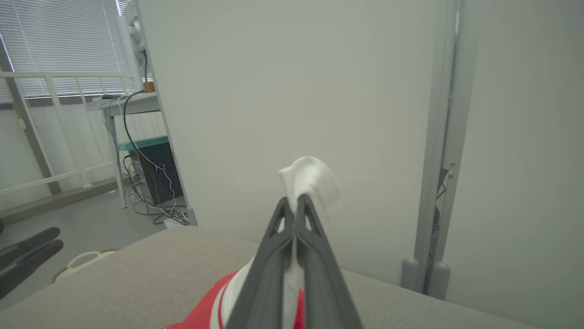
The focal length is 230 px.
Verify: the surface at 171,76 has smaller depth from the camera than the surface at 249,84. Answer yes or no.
no

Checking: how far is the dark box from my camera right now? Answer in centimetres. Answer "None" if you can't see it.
166.4 centimetres

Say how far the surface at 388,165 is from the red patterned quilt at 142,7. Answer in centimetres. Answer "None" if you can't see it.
None

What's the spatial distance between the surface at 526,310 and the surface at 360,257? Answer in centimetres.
38.1 centimetres

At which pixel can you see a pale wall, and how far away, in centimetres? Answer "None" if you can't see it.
297,82, 61.2 centimetres

